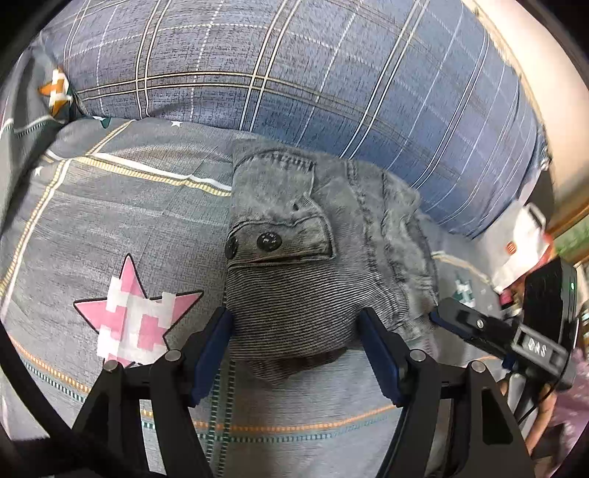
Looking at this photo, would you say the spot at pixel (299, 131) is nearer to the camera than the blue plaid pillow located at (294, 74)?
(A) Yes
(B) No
B
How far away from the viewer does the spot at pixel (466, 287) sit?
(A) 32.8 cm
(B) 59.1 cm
A
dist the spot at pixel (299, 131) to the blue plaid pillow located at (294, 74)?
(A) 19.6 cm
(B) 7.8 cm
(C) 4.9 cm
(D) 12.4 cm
B
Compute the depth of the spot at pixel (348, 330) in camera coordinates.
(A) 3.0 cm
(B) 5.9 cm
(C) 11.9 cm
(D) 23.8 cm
C
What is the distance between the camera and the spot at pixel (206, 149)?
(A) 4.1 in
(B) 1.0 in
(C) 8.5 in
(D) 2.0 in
C
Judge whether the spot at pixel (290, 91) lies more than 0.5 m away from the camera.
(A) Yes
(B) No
B
